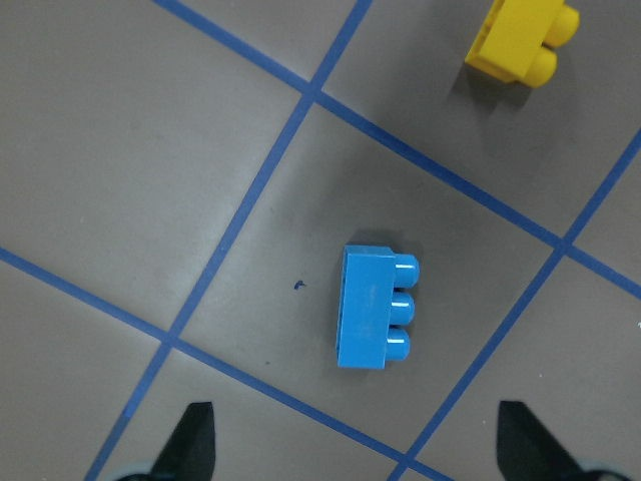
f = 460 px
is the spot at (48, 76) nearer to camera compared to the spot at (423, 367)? yes
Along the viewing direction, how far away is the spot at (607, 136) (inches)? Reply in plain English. The camera depth at the spot at (607, 136) is 14.3 in.
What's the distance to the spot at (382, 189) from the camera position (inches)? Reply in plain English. The range from the camera to the spot at (382, 189) is 14.5 in.
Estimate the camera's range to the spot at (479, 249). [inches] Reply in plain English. The distance between the lens and the spot at (479, 249) is 15.0 in.
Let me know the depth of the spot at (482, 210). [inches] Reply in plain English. Along the camera's viewing axis, the spot at (482, 210) is 14.7 in out.
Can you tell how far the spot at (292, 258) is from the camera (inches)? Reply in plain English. From where the picture was taken, the spot at (292, 258) is about 15.0 in away.
